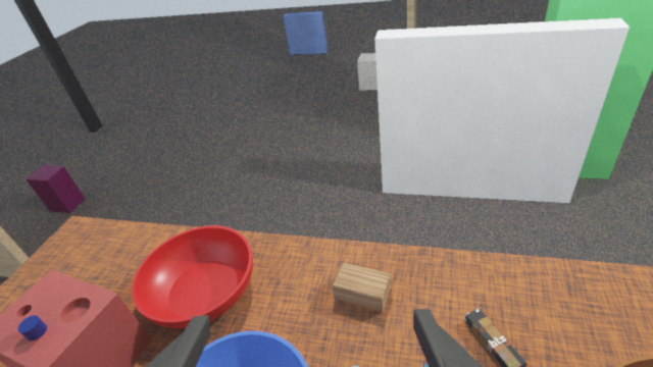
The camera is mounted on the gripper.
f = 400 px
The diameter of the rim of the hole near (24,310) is 1.1cm.
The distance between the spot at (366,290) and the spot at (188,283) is 18.3cm.
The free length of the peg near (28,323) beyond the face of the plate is 1.1cm.
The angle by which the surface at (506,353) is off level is 1°.
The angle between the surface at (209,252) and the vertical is 49°.
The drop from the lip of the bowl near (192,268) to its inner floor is 3.1cm.
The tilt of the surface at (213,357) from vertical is 30°.
